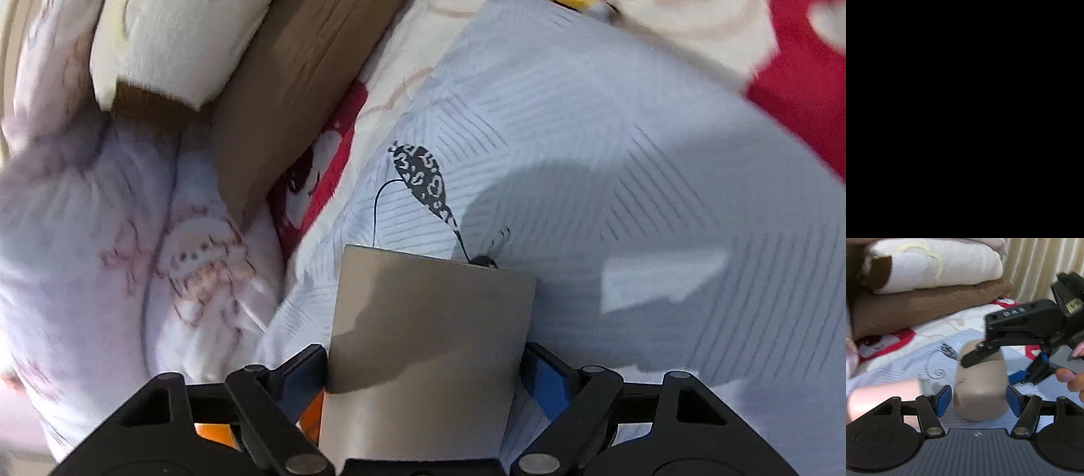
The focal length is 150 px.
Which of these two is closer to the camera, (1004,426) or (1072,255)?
(1004,426)

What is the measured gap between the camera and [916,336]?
35.0 centimetres

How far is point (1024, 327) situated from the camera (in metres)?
0.140

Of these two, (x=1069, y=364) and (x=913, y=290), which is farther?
(x=913, y=290)

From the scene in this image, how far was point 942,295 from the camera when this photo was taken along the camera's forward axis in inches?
15.93

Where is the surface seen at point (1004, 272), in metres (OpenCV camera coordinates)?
(0.285, -0.636, 0.965)

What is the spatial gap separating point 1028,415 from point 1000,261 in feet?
1.906

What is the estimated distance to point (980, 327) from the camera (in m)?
0.430

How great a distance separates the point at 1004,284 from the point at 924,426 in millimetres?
645

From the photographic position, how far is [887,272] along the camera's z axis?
245 millimetres

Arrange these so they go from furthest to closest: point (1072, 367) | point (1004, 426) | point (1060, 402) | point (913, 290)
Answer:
1. point (913, 290)
2. point (1004, 426)
3. point (1072, 367)
4. point (1060, 402)

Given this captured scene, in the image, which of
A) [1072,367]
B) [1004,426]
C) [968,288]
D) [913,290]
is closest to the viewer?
[1072,367]

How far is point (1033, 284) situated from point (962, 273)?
0.708 metres

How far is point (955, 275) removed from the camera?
0.386 meters

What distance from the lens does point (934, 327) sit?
1.311 ft

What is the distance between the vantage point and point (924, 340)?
0.339 m

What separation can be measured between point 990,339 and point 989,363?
0.035 m

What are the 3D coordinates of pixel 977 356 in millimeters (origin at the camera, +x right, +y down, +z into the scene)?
(14, -1, 173)

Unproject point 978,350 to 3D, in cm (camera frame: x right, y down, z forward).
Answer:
(1.6, -0.7, 17.1)

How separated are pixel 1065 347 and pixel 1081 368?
3.2cm

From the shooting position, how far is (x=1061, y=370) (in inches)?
5.33

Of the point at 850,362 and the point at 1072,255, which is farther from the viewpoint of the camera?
the point at 1072,255

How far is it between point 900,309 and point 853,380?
0.203 meters
